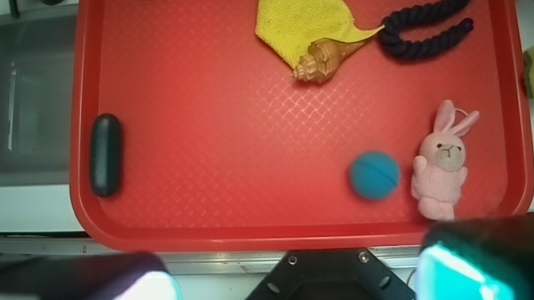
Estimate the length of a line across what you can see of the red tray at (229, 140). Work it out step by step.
Physical size ≈ 42.0 cm
Opposite edges: (73, 91), (521, 80)
Size in pixels = √((521 − 73)² + (91 − 80)²) = 448 px
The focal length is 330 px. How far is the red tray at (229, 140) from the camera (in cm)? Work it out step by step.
Distance from the camera = focal length × physical size / size in pixels = 330 × 42.0 / 448 = 30.9 cm
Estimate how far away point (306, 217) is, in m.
0.30
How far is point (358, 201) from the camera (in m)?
0.30
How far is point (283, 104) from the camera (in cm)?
31.0
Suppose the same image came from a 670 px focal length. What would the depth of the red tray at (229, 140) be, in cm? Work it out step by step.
Distance from the camera = focal length × physical size / size in pixels = 670 × 42.0 / 448 = 62.8 cm
